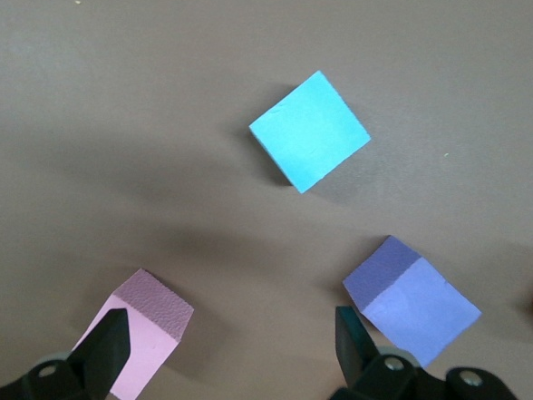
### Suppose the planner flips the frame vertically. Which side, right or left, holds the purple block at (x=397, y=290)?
Right.

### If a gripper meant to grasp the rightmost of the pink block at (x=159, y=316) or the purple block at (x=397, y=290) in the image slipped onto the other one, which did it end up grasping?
The pink block.

